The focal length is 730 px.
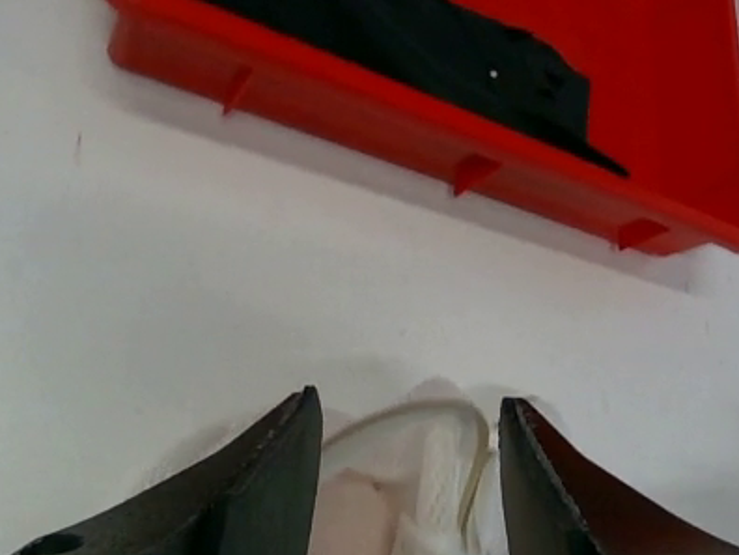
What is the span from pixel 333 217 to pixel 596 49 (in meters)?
0.297

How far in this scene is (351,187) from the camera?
1.399 feet

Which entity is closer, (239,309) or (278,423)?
(278,423)

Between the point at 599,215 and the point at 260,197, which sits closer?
the point at 260,197

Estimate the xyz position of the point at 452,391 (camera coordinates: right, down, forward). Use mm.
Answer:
(49, 66, 420)

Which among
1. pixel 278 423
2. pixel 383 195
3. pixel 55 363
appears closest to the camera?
pixel 278 423

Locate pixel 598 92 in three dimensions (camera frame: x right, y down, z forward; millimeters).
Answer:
(178, -143, 562)

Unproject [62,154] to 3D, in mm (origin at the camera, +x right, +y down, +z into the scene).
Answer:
(-140, -56, 352)

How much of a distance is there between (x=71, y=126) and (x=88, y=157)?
0.054ft

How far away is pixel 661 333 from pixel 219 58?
0.365 metres

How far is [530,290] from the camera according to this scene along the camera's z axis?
18.59 inches

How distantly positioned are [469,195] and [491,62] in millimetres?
92

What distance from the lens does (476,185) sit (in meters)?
0.460

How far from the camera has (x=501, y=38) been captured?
1.655 ft

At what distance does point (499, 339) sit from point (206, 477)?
363 mm

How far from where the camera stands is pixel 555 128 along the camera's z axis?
1.512 ft

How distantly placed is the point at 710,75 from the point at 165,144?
416 millimetres

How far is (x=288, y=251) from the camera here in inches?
15.53

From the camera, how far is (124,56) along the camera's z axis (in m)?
0.369

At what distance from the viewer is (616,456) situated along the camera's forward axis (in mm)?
469

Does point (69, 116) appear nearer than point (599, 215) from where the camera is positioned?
Yes

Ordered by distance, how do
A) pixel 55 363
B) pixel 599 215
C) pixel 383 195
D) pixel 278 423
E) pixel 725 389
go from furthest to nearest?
1. pixel 725 389
2. pixel 599 215
3. pixel 383 195
4. pixel 55 363
5. pixel 278 423

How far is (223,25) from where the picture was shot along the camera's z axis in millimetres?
325
